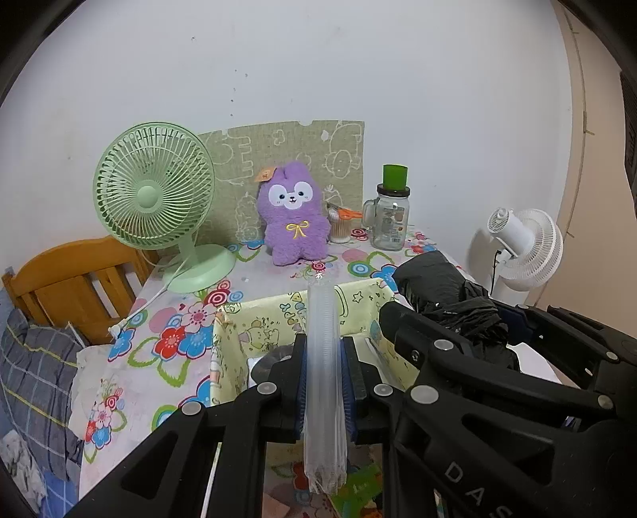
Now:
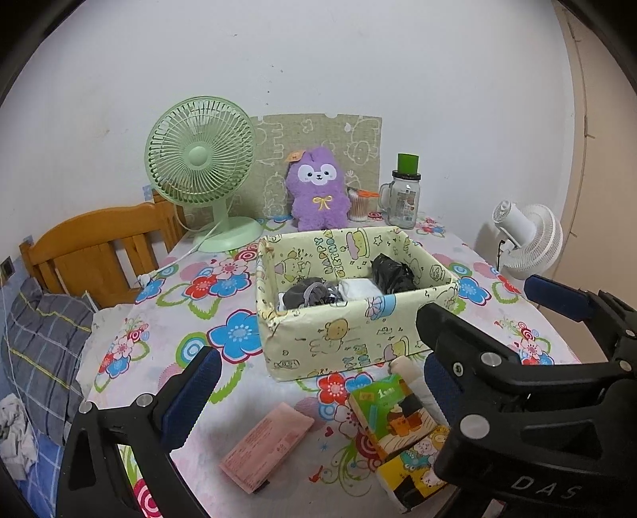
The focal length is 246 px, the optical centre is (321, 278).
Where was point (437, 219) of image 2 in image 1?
[427, 233]
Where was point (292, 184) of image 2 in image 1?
[262, 208]
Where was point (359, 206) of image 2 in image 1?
[340, 227]
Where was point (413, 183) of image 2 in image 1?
[401, 200]
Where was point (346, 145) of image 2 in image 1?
[323, 156]
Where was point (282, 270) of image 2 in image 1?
[247, 338]
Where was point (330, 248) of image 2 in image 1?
[300, 312]
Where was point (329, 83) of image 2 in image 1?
[301, 86]
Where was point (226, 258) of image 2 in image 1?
[195, 301]
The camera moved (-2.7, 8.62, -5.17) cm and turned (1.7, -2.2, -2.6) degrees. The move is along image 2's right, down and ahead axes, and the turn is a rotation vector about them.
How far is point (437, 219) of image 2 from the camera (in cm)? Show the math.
Same point in image 1: (427, 233)
Lens distortion: too large to triangulate
Estimated depth: about 73.4 cm
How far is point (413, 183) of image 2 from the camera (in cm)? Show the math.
Same point in image 1: (401, 200)
Lens distortion: too large to triangulate
Estimated depth: about 52.2 cm
